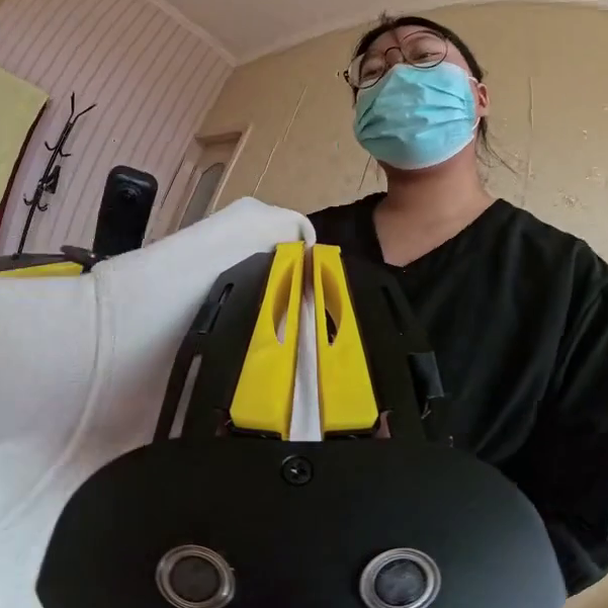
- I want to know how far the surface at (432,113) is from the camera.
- approx. 24.0 cm
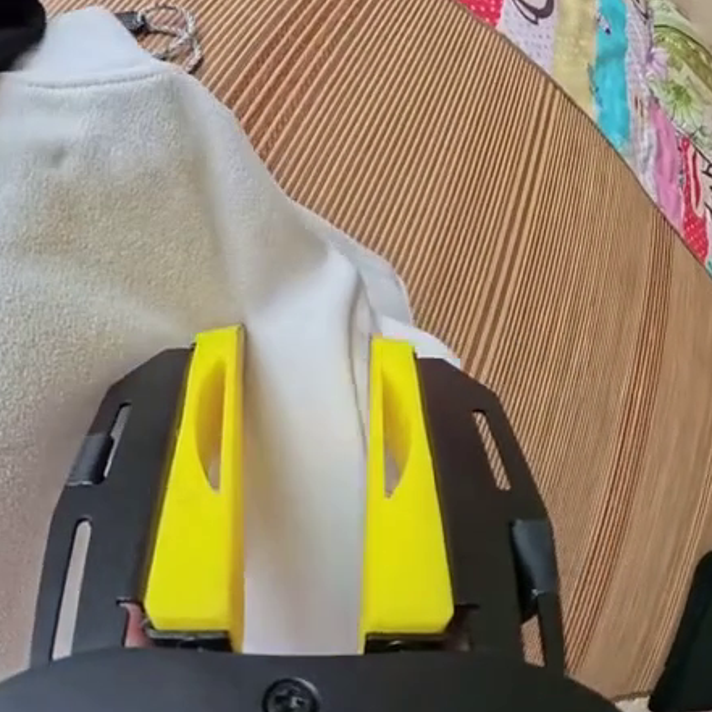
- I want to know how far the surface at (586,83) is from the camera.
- approx. 69.5 cm
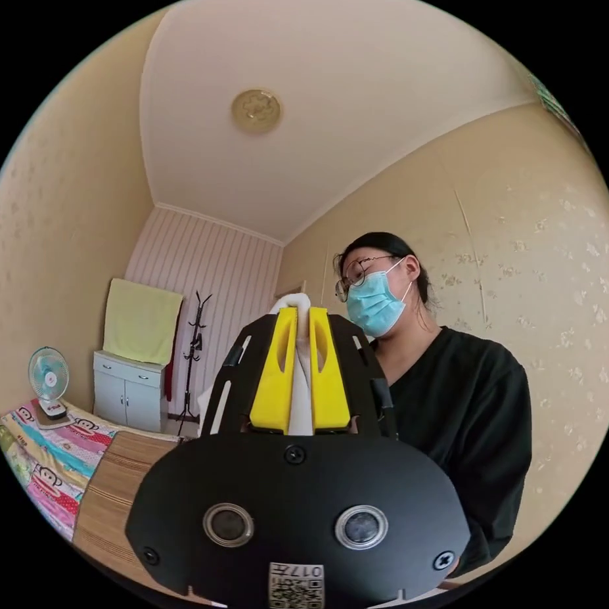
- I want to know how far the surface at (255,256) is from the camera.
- approx. 300.0 cm
